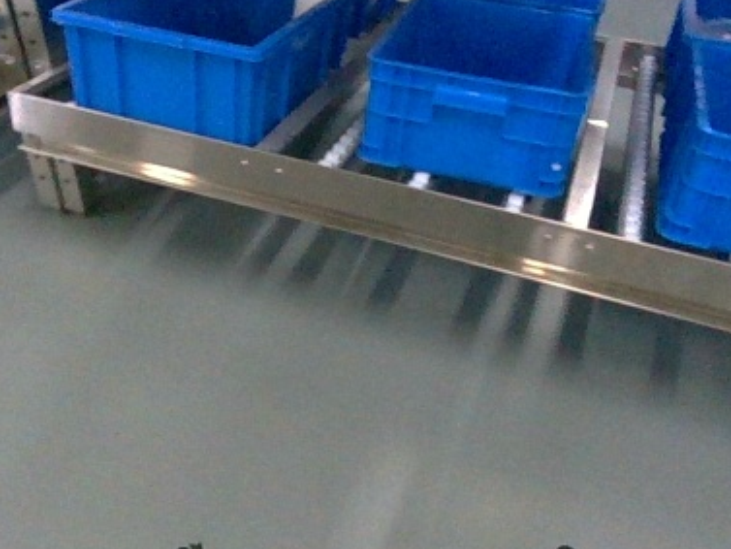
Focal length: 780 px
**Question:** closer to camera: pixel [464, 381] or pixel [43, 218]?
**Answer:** pixel [464, 381]

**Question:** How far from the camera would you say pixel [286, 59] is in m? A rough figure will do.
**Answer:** 1.3 meters

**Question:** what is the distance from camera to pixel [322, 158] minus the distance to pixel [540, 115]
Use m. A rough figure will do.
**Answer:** 0.2 meters

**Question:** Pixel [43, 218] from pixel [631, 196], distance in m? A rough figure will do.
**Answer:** 1.2 meters

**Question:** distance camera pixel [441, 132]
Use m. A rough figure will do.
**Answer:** 1.2 meters

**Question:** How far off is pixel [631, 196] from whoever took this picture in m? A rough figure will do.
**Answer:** 1.3 meters

